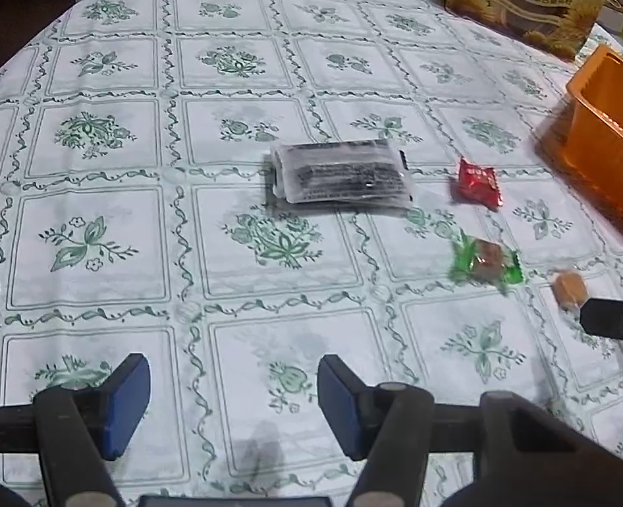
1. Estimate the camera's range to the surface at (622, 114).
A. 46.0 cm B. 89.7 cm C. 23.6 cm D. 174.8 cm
A.
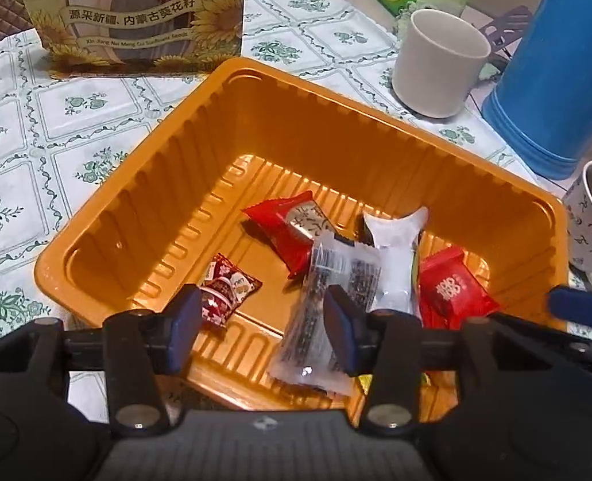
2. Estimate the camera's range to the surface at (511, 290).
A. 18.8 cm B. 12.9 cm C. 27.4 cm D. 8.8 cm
C.
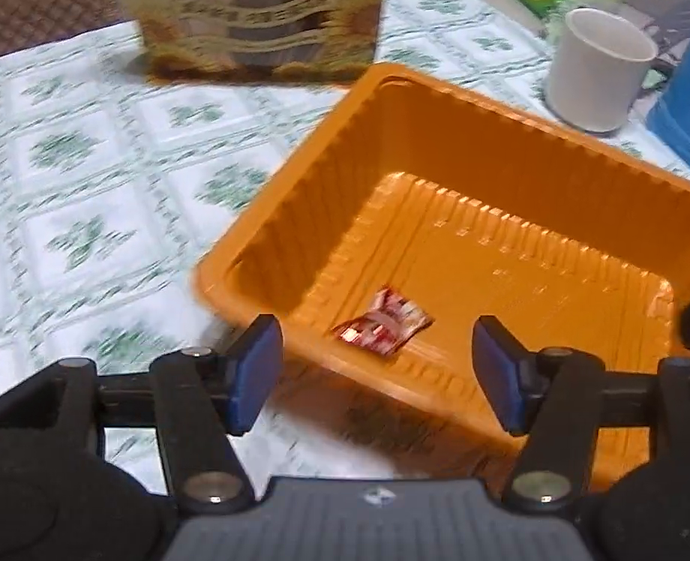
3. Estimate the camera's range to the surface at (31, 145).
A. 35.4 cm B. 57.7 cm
A.
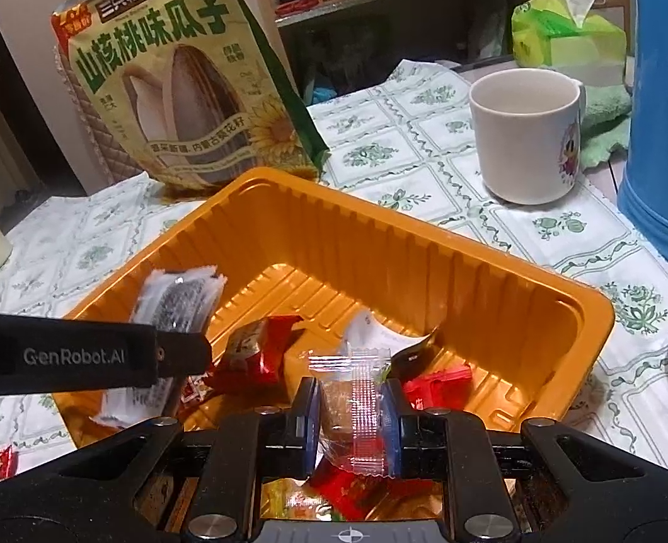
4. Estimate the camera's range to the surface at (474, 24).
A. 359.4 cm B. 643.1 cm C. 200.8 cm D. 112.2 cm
D.
